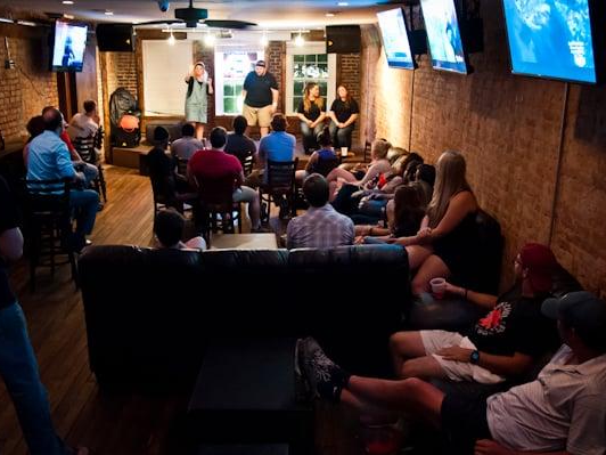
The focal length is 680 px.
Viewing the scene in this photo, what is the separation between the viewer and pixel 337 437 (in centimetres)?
375

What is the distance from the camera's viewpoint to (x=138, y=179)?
11.3 metres

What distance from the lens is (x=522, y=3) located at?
372cm

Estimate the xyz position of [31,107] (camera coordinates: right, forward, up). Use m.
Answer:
(-4.03, 10.13, 1.77)

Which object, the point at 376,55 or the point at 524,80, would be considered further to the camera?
the point at 376,55

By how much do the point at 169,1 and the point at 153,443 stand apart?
18.0 ft

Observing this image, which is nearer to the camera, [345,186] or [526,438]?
[526,438]

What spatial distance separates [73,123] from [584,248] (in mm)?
8191

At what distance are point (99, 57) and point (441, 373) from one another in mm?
11502

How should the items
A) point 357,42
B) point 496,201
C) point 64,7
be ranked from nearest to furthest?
point 496,201, point 64,7, point 357,42

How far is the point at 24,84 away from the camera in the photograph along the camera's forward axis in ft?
32.5

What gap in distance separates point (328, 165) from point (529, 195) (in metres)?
3.73

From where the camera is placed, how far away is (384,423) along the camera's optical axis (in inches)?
143

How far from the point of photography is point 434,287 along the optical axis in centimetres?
415

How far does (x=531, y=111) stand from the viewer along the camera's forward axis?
14.8 ft

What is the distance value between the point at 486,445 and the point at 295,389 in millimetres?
919

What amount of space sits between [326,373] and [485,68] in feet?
10.4

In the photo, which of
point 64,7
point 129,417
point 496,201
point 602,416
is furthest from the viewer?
point 64,7

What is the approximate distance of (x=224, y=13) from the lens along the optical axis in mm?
9934

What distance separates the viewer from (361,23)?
1143cm

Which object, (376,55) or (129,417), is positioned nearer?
(129,417)

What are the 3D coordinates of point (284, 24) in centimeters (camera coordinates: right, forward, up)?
(-34, 1229, 366)

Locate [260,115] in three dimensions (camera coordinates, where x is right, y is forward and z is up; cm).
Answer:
(-82, 1299, 213)
